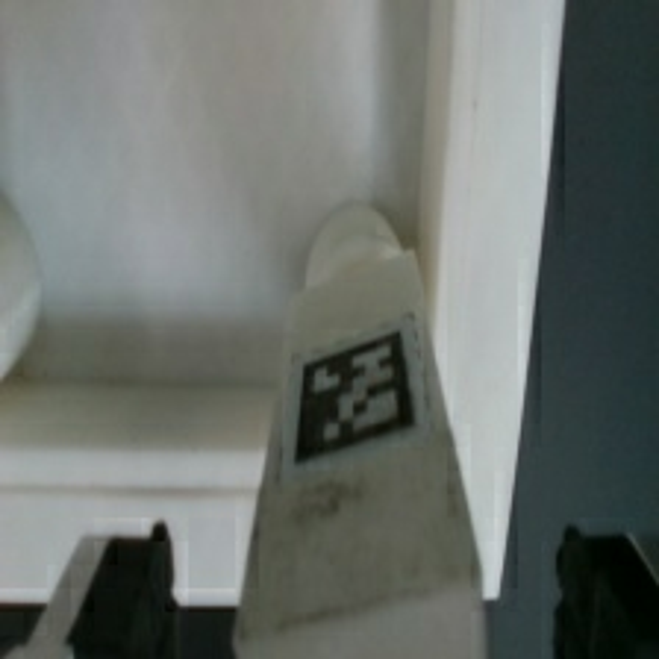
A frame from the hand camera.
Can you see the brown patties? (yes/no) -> no
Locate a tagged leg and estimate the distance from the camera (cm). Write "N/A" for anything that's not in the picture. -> <360, 413>, 7.9 cm
